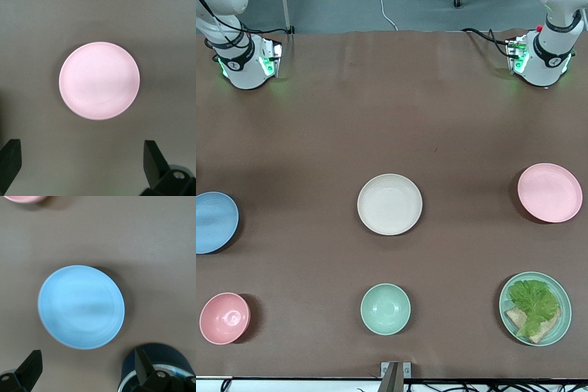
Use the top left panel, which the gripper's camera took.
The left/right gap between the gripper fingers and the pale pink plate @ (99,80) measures 2.0 centimetres right.
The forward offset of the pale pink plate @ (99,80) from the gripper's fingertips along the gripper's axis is 37.0 centimetres.
